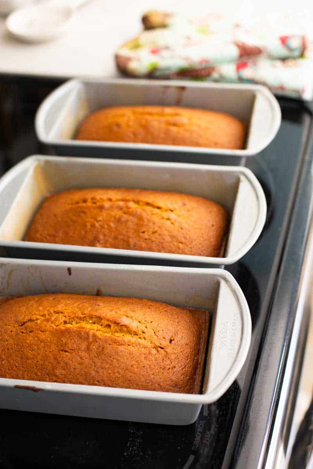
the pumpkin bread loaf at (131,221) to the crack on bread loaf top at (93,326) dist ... 14 centimetres
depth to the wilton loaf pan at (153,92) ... 94 centimetres
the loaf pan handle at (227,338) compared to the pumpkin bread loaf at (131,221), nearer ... the loaf pan handle
